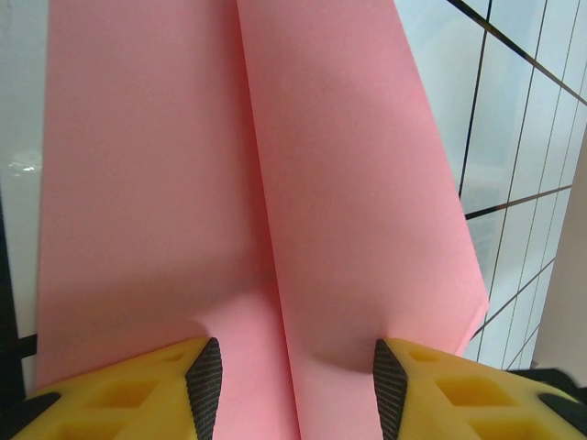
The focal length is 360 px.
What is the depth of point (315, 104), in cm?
8.9
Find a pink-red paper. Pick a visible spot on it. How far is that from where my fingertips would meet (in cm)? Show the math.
Where the fingertips would meet: pixel (297, 354), depth ≈ 9.4 cm
Pink-red paper: pixel (158, 222), depth ≈ 7.8 cm
Forward = object depth − fingertip depth = 7.8 − 9.4 = -1.6 cm
Right of the fingertips ≈ -3.0 cm
Down from the fingertips ≈ -3.4 cm
Distance = √(forward² + right² + down²) = √((-1.6)² + (-3.0)² + (-3.4)²) = 4.8 cm
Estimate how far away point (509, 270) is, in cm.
31.9
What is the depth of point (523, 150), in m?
0.272
